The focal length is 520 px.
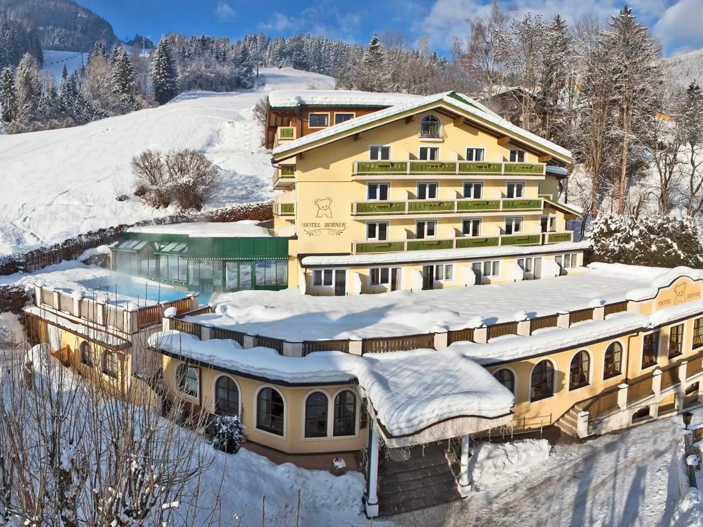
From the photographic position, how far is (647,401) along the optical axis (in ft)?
75.5

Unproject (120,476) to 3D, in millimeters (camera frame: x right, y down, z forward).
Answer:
(-3935, 3641, 8862)

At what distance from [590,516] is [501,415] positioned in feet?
16.5

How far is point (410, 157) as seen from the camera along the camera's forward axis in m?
30.1

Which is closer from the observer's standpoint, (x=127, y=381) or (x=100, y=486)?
(x=100, y=486)

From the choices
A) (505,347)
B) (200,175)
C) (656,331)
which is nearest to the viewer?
(505,347)

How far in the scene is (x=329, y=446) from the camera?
58.8ft

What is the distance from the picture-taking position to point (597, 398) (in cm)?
2107

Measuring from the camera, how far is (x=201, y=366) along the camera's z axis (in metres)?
18.6

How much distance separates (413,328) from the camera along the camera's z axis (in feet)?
68.9

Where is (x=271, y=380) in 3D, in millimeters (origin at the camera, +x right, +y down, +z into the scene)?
(-2586, 3805, 16809)

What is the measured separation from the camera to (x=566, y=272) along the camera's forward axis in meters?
34.0

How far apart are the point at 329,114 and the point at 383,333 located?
57.1ft

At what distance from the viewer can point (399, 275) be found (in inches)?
1141

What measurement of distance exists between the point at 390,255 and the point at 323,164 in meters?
6.13

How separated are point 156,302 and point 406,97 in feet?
73.1

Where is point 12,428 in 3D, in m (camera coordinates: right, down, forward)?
(-5.97, 2.92, 9.18)

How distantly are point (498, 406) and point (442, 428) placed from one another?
1.80 metres

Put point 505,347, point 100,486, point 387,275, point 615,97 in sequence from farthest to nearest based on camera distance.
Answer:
point 615,97
point 387,275
point 505,347
point 100,486

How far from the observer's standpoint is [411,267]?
28967mm

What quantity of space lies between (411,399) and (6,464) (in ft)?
31.8

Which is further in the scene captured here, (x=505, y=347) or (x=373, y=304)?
(x=373, y=304)

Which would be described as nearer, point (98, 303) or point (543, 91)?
point (98, 303)
